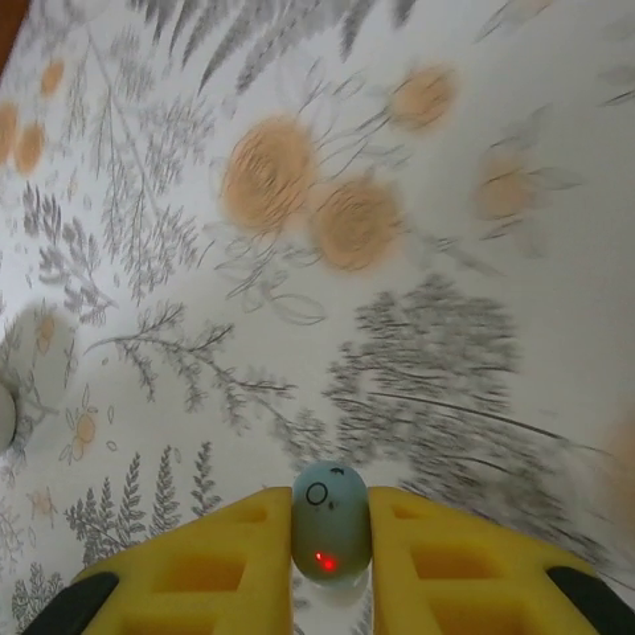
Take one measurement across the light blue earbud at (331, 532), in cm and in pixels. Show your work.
True size ≈ 2.1 cm
Edges: (331, 462), (331, 584)
Size in the image = 584 − 462 = 122 px
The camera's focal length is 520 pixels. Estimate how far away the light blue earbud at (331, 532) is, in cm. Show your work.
Distance from the camera = focal length × true size ÷ size in the image = 520 × 2.1 ÷ 122 = 9.0 cm
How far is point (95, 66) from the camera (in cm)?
24.7
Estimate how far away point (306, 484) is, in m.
0.10
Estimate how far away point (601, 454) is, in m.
0.11
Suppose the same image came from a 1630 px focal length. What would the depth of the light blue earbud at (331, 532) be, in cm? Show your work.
Distance from the camera = focal length × true size ÷ size in the image = 1630 × 2.1 ÷ 122 = 28.1 cm
